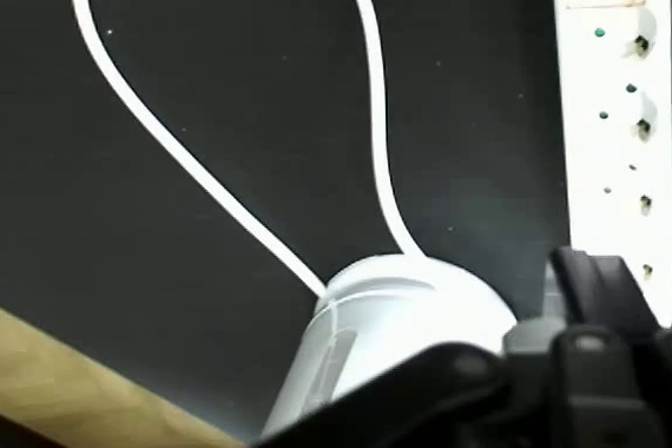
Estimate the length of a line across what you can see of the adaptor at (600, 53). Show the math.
Physical size ≈ 5.1 cm
Edge pixels: (558, 54), (671, 53)
Size in the image = √((671 - 558)² + (54 - 53)²) = 113 px
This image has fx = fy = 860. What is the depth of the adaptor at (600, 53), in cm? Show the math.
Depth = focal length · physical size / size in the image = 860 · 5.1 / 113 = 38.8 cm
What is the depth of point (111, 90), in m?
0.504
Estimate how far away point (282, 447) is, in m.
0.101
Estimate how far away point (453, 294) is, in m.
0.501
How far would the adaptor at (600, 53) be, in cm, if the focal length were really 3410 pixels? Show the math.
Depth = focal length · physical size / size in the image = 3410 · 5.1 / 113 = 153.9 cm
